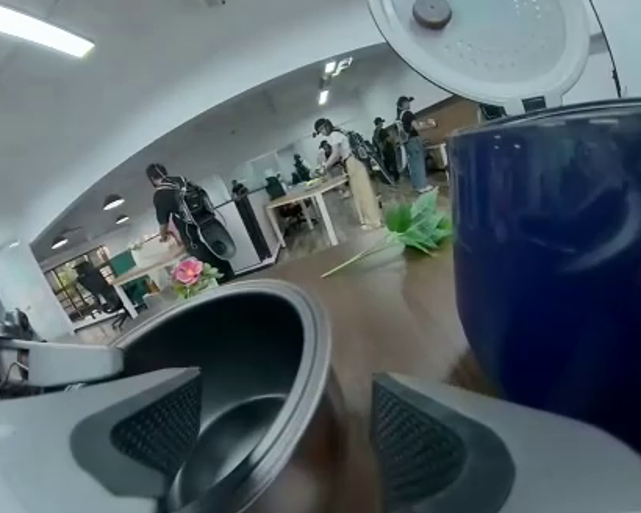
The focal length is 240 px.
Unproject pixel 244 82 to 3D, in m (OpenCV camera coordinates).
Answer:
(-0.788, -1.980, 2.235)

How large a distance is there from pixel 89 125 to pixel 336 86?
4.98 metres

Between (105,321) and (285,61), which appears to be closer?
(285,61)

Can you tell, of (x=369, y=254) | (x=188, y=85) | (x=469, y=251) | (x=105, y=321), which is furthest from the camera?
(x=105, y=321)

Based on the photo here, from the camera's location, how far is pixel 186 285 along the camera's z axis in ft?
1.46

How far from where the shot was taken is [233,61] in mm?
2140

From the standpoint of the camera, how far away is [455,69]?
21.0 cm

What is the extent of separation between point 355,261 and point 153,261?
2287mm

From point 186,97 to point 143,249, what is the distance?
186.7cm

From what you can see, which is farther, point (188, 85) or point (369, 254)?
point (188, 85)

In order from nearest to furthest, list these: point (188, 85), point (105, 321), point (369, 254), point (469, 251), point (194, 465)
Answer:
point (469, 251)
point (194, 465)
point (369, 254)
point (188, 85)
point (105, 321)

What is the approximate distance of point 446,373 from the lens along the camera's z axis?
0.21m

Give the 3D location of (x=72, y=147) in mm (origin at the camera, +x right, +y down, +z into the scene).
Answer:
(-3556, -1662, 2178)

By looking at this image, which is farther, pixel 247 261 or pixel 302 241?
pixel 302 241

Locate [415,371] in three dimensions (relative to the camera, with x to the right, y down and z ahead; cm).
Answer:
(9.9, 11.6, 22.7)

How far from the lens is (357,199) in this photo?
3.01 meters

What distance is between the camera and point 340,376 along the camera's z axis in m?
0.25

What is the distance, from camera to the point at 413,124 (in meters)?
3.46

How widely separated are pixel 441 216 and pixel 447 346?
288mm

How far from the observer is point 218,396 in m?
0.23

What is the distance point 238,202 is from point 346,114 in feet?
12.91

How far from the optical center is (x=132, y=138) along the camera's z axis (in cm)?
229.3

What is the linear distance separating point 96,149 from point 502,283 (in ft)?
13.52
